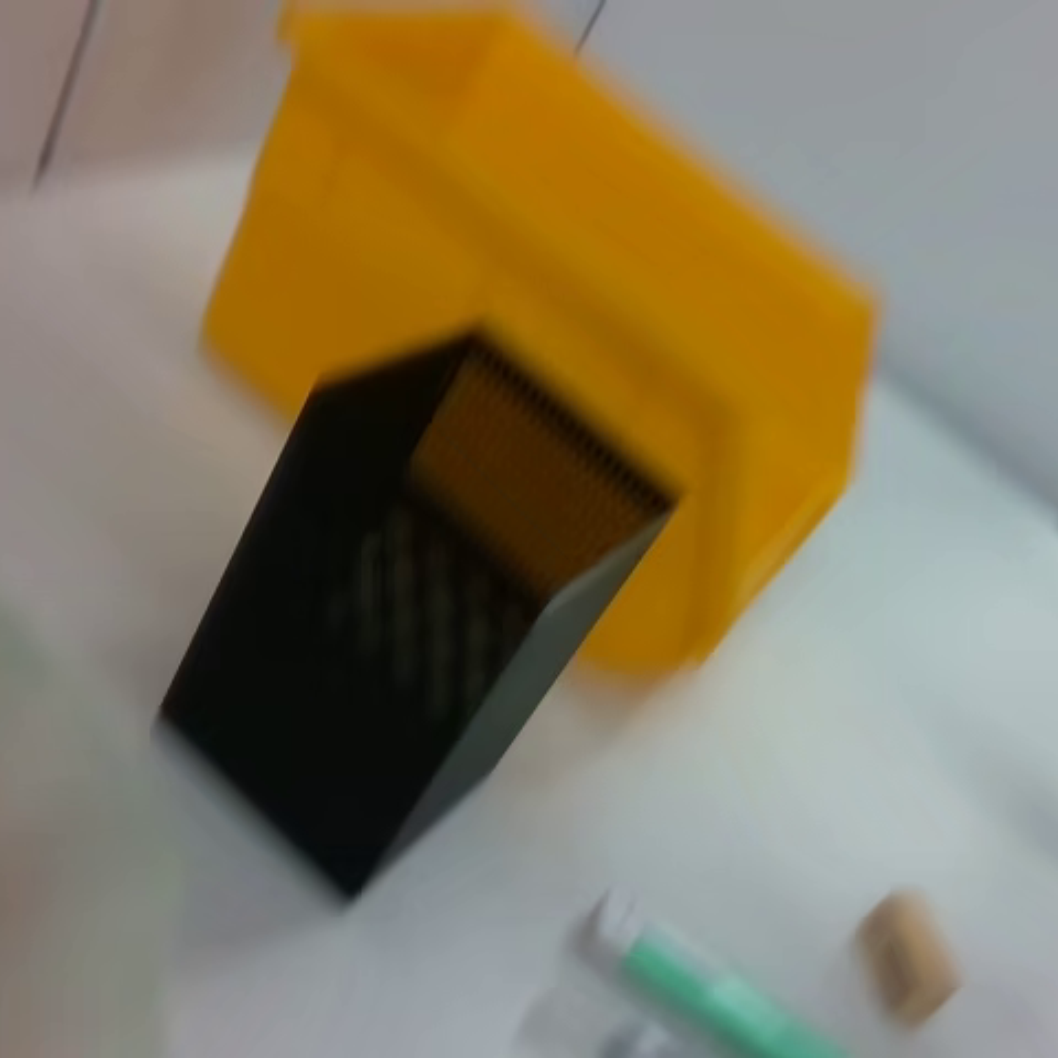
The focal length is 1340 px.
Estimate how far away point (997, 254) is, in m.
0.797
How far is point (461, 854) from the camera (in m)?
0.400
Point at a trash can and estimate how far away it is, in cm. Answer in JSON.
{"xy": [532, 289], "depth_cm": 42.2}
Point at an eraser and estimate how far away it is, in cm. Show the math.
Location: (904, 955)
Edges: (880, 901), (934, 1014)
Size in the image = √((934 - 880)² + (1014 - 901)²) = 125 px
True size ≈ 4.0 cm
Depth = focal length · true size / size in the image = 1340 · 4.0 / 125 = 42.9 cm
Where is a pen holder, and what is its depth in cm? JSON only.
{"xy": [408, 620], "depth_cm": 31.3}
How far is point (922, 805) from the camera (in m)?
0.540
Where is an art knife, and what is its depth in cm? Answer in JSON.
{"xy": [717, 995], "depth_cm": 40.8}
